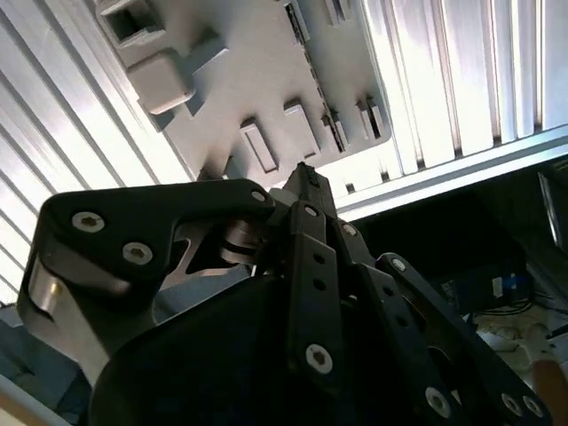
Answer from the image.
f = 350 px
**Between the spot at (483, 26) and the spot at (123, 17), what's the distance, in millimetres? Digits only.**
306

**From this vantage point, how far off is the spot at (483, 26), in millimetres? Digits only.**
305

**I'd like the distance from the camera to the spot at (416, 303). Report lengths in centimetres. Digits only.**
11.0

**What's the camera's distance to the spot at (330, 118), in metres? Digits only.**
0.328

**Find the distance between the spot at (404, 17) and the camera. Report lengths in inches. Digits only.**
11.9

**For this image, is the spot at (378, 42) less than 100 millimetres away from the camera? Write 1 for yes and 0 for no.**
0

